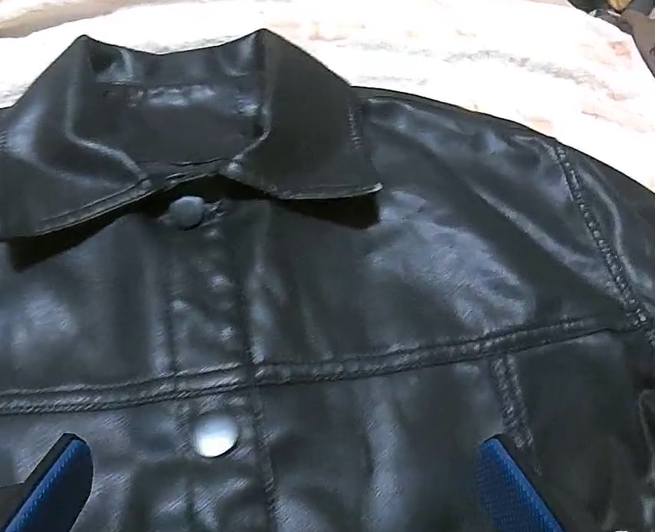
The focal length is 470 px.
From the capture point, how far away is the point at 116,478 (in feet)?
0.417

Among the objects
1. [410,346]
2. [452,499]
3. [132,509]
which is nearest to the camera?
[132,509]

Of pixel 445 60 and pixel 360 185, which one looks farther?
pixel 445 60

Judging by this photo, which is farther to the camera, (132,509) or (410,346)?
(410,346)

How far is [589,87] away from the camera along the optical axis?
1.446 ft

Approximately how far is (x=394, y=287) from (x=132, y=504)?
0.128 meters

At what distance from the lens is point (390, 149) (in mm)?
241

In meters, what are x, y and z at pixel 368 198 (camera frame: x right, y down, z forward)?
(0.019, -0.031, 0.216)

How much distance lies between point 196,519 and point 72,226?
0.129m

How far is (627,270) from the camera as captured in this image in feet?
0.712

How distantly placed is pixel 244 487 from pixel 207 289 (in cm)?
7.4

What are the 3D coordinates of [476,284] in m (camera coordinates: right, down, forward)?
(0.065, 0.007, 0.198)

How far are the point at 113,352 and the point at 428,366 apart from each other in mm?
114

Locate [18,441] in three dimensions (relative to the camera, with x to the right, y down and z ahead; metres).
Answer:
(-0.104, 0.057, 0.125)

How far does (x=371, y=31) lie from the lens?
37.8 centimetres

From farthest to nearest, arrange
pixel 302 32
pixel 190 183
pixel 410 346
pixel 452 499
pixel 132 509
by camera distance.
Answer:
pixel 302 32, pixel 190 183, pixel 410 346, pixel 452 499, pixel 132 509

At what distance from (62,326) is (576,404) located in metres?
0.206

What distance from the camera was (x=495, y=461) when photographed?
101 mm

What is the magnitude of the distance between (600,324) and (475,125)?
5.34 inches

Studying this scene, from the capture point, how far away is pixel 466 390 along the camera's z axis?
16.8 centimetres

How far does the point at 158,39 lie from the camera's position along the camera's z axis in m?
0.313

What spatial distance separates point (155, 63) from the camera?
279mm
